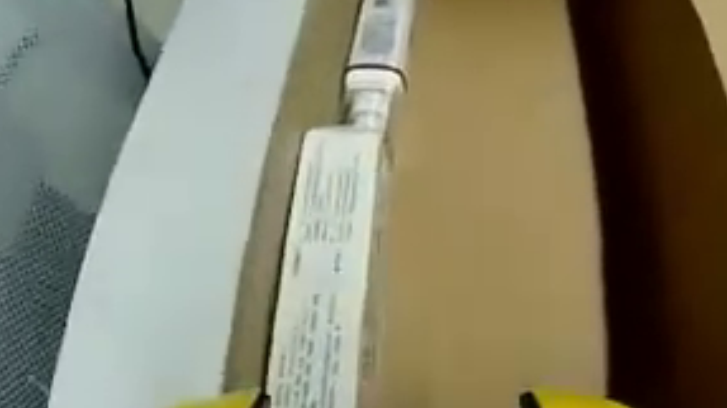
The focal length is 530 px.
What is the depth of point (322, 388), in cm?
14.5
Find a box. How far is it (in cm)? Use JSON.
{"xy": [322, 350], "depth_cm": 15.1}
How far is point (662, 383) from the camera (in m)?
0.173
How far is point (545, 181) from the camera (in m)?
0.245
